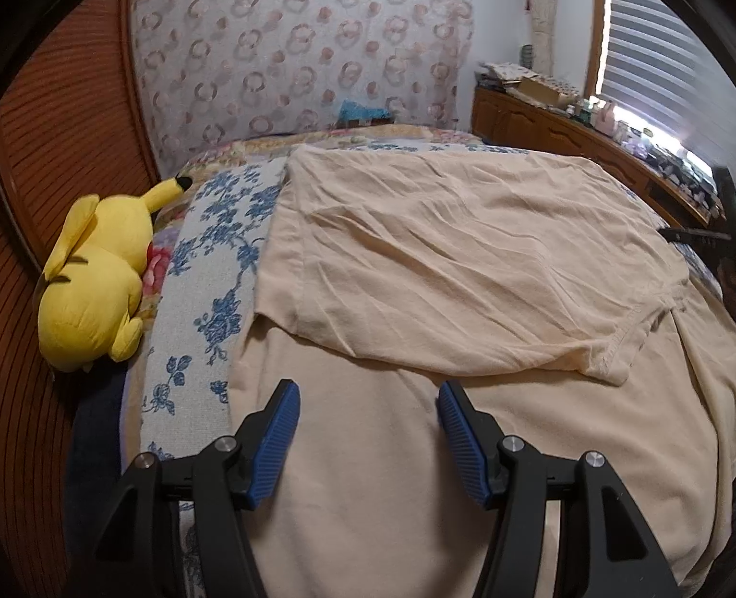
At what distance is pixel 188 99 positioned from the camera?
1.306 metres

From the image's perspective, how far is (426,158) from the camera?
25.3cm

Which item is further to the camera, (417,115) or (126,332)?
(417,115)

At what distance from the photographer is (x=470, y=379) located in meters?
0.128

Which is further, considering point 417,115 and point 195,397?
point 417,115

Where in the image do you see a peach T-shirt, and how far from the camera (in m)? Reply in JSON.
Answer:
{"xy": [445, 260], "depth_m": 0.176}

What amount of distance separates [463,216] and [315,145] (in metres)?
1.097

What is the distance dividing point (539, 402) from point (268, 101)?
6.778 feet

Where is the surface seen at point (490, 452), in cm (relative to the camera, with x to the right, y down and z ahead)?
(3.5, 4.3, 7.0)

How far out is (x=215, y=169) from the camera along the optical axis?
36.17 inches

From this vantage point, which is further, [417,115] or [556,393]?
[417,115]

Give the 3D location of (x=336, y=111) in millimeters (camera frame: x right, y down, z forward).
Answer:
(-215, -1277, 1703)

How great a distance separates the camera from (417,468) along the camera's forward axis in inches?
3.97

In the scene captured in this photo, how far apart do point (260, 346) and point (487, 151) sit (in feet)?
1.237

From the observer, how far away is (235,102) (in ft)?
4.751

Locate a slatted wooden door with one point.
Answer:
(61, 135)

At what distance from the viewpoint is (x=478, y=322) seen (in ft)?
0.482

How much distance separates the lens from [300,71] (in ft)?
4.712

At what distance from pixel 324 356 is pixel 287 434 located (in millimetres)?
45

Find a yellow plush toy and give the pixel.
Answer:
[94,279]
